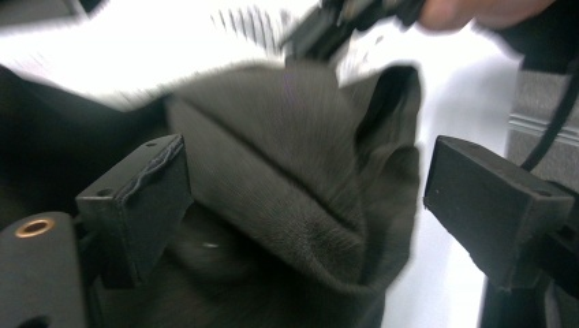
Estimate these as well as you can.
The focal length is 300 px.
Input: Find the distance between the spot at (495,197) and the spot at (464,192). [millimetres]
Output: About 10 millimetres apart.
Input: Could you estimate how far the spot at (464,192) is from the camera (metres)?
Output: It's roughly 0.081 metres from the lens.
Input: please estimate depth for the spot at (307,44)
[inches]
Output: Roughly 7.2 inches.
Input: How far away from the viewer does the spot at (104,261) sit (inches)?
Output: Looks like 2.5 inches.
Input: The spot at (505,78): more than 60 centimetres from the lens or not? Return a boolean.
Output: False
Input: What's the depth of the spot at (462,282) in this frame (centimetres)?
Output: 18.9 centimetres or so.
